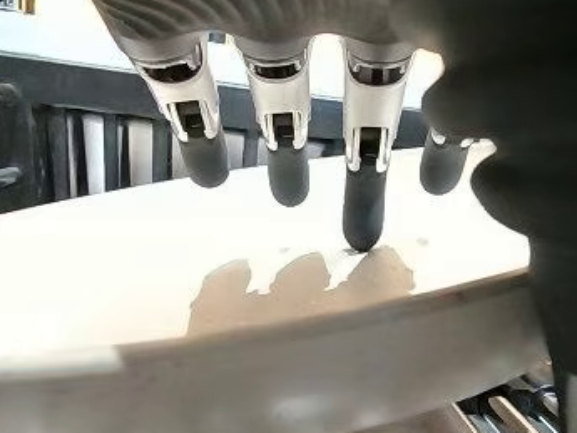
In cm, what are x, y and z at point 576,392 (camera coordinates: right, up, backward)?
(3.6, -2.2, -6.2)

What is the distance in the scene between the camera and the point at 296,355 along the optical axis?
0.061 meters

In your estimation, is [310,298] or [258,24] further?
[310,298]

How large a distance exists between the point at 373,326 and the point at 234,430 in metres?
0.021

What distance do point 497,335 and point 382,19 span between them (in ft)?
0.176

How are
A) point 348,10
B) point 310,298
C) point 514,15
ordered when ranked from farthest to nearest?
point 310,298 > point 348,10 > point 514,15

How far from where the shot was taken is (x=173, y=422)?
0.204ft

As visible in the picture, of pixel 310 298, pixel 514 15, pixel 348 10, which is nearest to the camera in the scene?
pixel 514 15

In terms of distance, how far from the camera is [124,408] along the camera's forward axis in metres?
0.063

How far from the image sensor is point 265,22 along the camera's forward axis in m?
0.087

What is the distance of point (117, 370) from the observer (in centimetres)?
6.1

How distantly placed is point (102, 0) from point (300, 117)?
0.224ft

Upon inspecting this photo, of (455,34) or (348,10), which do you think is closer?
(455,34)

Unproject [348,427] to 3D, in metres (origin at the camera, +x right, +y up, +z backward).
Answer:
(0.008, -0.027, -0.064)

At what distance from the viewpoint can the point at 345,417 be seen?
2.49 inches

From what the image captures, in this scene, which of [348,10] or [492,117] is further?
[348,10]

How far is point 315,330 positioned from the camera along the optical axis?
61 millimetres

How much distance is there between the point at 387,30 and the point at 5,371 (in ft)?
0.259

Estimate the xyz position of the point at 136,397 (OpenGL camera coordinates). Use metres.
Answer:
(-0.019, -0.022, -0.062)

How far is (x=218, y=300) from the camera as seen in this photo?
16.4cm

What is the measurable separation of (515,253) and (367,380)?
0.114m

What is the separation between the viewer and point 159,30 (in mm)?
92

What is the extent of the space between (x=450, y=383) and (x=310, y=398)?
0.021m
